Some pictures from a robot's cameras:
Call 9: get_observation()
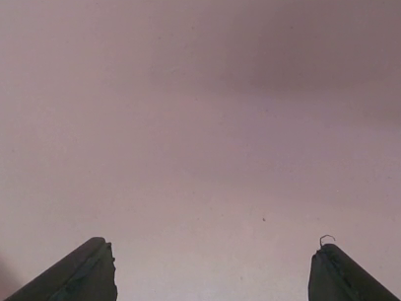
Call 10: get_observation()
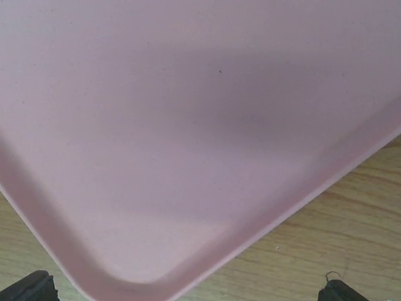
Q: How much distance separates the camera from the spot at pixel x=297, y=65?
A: 6.6 inches
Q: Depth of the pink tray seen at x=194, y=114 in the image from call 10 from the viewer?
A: 6.8 inches
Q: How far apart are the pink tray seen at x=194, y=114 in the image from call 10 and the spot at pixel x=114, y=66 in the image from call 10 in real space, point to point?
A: 1.8 inches
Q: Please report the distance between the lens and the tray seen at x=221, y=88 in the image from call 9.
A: 5.8 inches
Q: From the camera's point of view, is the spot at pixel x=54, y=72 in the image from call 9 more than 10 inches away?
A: no
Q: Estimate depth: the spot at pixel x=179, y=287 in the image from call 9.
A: 6.5 inches
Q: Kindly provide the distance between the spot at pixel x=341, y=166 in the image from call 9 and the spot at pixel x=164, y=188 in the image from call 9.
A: 2.8 inches
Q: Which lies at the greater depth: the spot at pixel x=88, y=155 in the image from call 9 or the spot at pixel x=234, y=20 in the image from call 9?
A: the spot at pixel x=88, y=155 in the image from call 9
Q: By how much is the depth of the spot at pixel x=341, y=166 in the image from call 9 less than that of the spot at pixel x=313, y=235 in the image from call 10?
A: 1.1 inches
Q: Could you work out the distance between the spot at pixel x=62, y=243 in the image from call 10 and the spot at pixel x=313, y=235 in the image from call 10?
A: 4.7 inches
